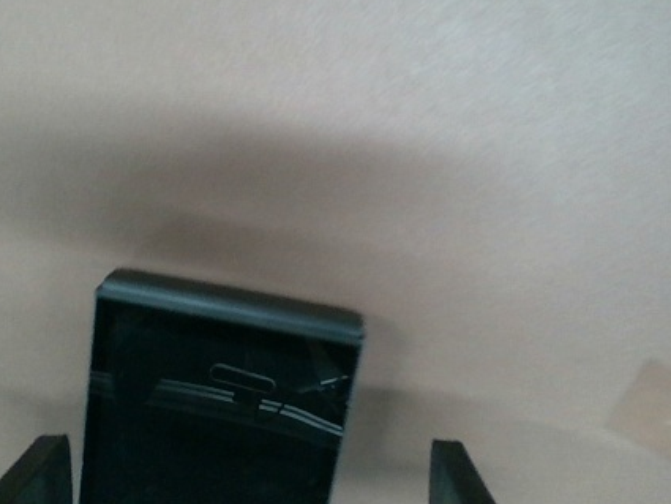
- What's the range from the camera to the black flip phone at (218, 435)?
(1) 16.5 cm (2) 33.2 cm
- (1)
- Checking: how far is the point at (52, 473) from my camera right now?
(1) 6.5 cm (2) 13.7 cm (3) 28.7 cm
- (2)
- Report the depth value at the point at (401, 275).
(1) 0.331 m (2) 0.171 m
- (2)
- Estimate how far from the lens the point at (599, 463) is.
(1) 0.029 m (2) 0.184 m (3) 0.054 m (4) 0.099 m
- (2)
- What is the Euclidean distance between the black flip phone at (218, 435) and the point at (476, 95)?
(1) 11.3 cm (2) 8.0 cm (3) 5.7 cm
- (1)
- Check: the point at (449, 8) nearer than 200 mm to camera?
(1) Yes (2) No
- (1)
